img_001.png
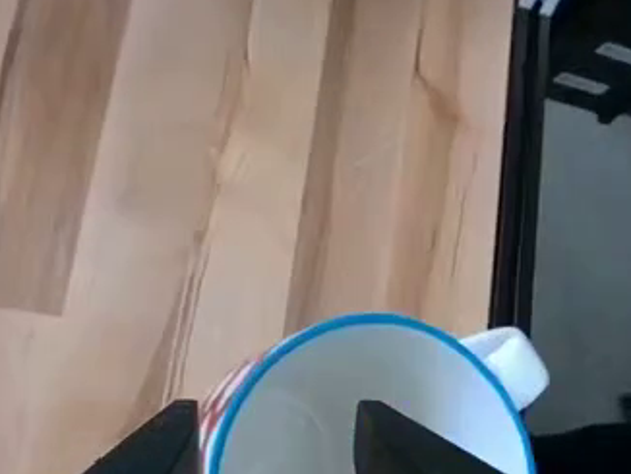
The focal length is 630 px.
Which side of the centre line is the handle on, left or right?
Right
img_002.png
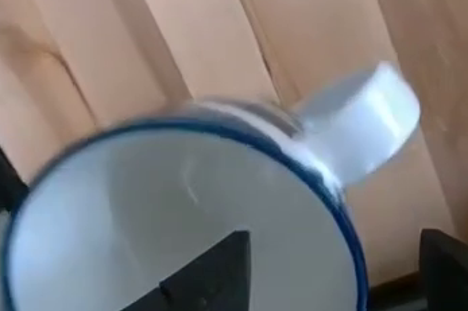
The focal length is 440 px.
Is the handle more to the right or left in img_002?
Right
